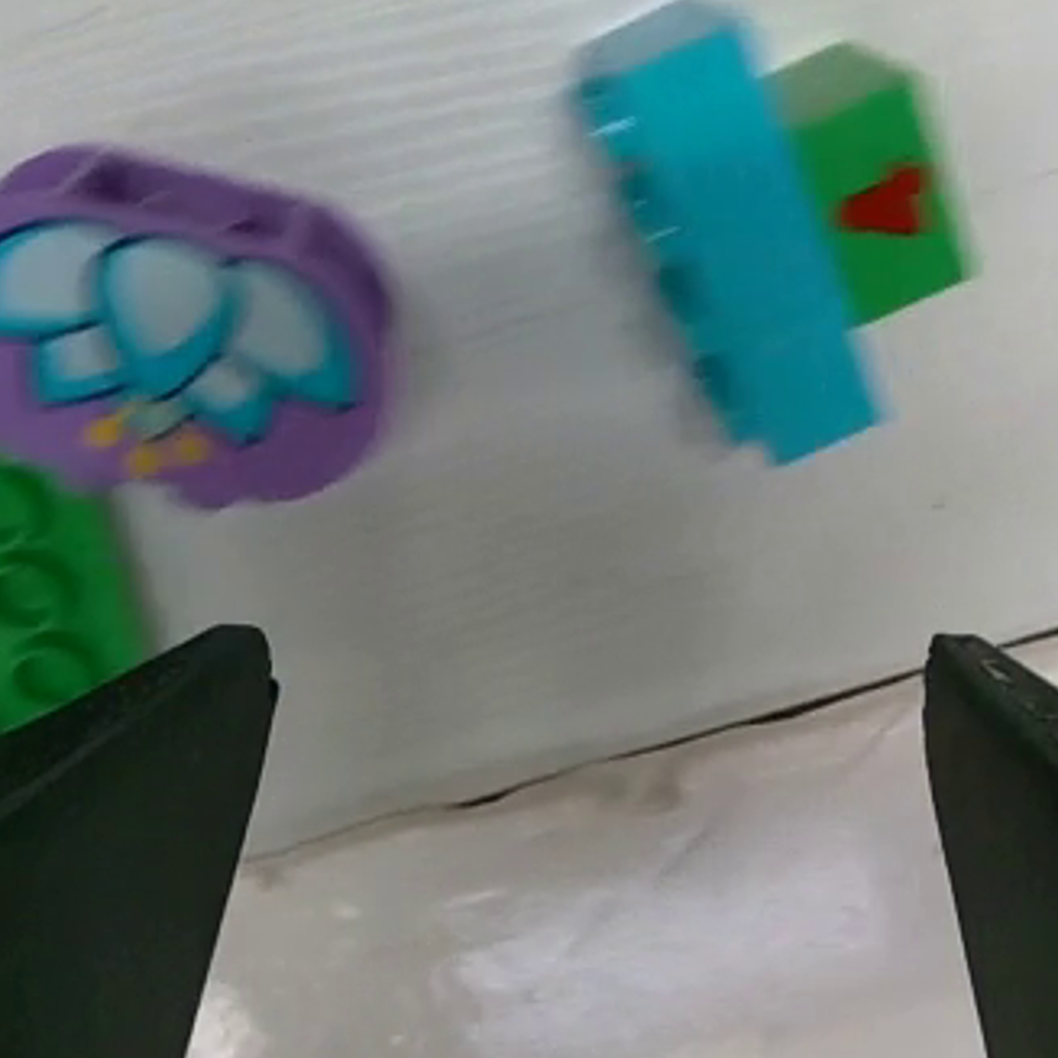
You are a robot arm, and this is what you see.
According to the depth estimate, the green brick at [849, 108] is seventeen centimetres from the camera.
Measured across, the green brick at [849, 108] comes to two centimetres.
